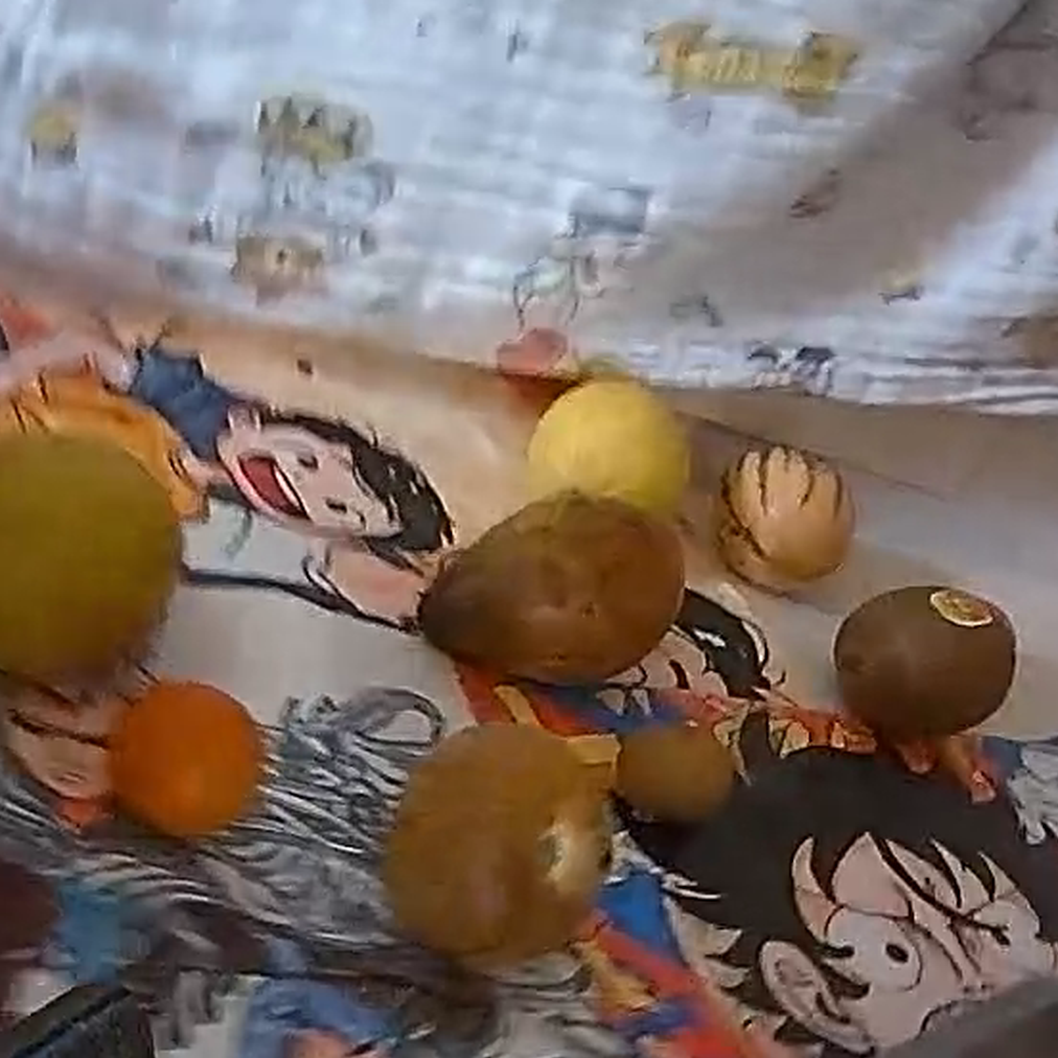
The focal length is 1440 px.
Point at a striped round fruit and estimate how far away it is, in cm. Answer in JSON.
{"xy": [784, 514], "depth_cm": 50.0}
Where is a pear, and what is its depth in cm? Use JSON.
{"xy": [52, 551], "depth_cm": 28.0}
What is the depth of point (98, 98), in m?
0.371
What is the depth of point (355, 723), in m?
0.335
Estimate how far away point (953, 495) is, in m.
0.623
